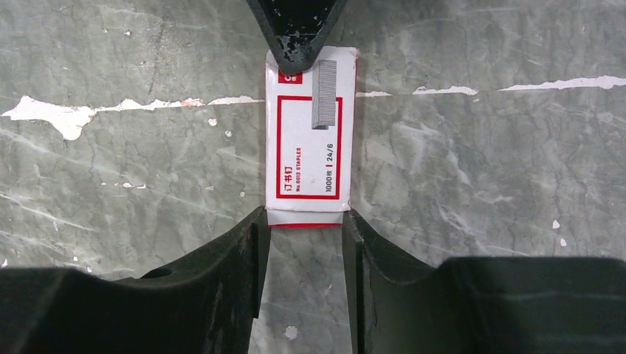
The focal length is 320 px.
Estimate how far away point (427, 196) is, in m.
0.156
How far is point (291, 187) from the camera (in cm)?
13.8
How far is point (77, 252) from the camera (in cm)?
15.2
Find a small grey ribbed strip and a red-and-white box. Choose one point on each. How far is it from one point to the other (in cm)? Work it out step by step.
Small grey ribbed strip: pixel (325, 68), depth ≈ 12.9 cm
Red-and-white box: pixel (309, 97), depth ≈ 13.2 cm
Gap across the image ≈ 1.3 cm
Depth gap = 13.2 - 12.9 = 0.3 cm
Straight-line distance = √(gap across the image² + depth gap²) = √(1.3² + 0.3²) = 1.3 cm
